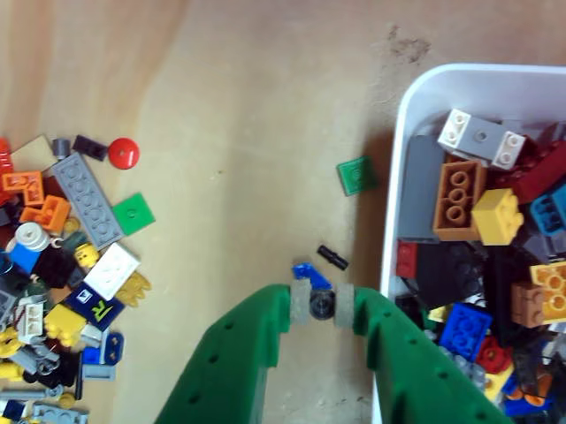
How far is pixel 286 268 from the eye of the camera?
0.187 m

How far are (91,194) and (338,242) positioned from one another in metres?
0.152

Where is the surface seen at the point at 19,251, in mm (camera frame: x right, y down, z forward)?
(-154, 21, 179)

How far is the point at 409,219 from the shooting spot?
15.8 centimetres

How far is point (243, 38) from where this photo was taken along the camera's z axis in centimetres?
18.8

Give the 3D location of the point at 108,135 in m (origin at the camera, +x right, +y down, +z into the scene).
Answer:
(-0.110, -0.051, 0.196)

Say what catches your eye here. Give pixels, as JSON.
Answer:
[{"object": "small dark blue tile", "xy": [93, 307]}, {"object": "desk", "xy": [256, 132]}, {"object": "white rectangular plastic bin", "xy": [400, 158]}]

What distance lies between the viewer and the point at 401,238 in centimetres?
16.0

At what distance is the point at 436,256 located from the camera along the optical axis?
0.159 m

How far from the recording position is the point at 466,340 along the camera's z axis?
156 mm

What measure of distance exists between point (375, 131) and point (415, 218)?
0.192 ft

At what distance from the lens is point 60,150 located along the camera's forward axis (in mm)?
186

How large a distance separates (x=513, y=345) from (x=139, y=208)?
0.718 feet

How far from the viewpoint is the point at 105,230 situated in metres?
0.186

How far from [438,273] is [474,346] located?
40 mm
